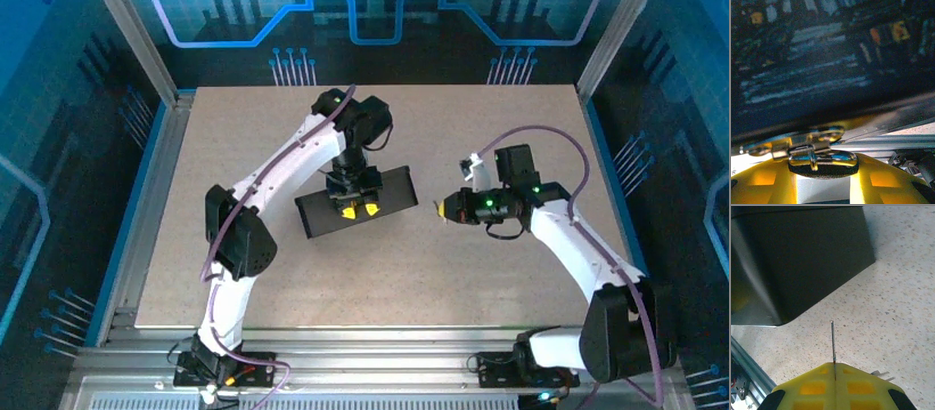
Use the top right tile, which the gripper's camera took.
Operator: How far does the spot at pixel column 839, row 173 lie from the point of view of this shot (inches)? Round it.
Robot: Looking through the camera, the spot at pixel column 839, row 173 is about 3 in away.
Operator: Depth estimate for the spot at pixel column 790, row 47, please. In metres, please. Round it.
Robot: From where the picture was taken, the spot at pixel column 790, row 47 is about 0.05 m away.
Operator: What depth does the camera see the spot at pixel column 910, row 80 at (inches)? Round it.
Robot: The camera is separated from the spot at pixel column 910, row 80 by 2 in.
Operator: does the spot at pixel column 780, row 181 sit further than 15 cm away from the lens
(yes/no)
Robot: No
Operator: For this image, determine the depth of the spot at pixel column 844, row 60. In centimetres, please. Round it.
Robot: The spot at pixel column 844, row 60 appears at a camera distance of 5 cm.
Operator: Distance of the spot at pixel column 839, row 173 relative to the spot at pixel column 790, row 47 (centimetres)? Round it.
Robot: The spot at pixel column 790, row 47 and the spot at pixel column 839, row 173 sit about 5 cm from each other.
